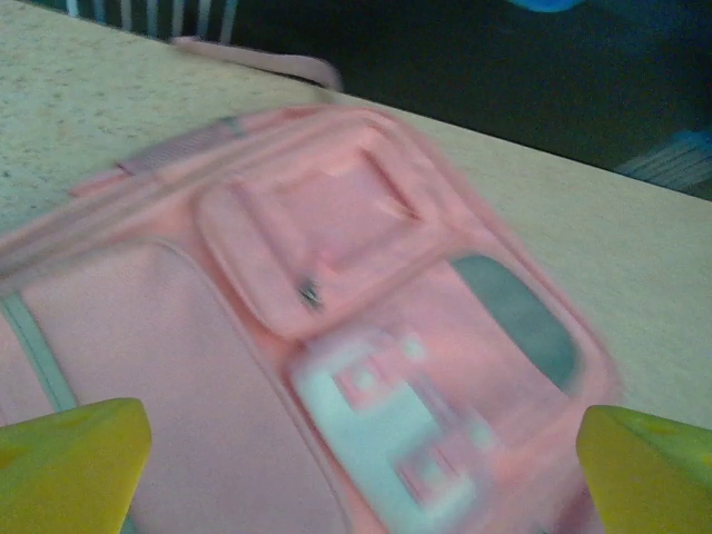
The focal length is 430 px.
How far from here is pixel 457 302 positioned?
295 mm

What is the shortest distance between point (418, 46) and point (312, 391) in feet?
0.971

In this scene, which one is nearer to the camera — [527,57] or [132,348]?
[132,348]

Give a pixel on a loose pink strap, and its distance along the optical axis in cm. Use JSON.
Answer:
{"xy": [267, 61], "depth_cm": 37.3}

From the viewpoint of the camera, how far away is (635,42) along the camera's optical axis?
0.365m

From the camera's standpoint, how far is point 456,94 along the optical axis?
42.3 centimetres

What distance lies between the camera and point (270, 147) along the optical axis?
0.286 m

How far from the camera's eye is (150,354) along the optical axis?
22.5cm

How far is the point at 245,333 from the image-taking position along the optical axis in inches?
9.68

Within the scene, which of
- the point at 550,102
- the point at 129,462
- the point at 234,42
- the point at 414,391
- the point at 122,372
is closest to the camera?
the point at 129,462

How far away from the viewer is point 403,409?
0.255m

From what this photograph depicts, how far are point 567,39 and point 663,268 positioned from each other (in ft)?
1.121

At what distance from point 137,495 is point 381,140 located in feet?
0.912

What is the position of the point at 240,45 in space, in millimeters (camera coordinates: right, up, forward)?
(-97, 186, 361)

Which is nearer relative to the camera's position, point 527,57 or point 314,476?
point 314,476

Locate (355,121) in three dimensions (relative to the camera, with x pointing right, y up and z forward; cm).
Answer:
(0.0, 11.1, 33.3)

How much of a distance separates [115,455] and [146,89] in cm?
32.7

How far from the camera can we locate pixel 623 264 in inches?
20.24
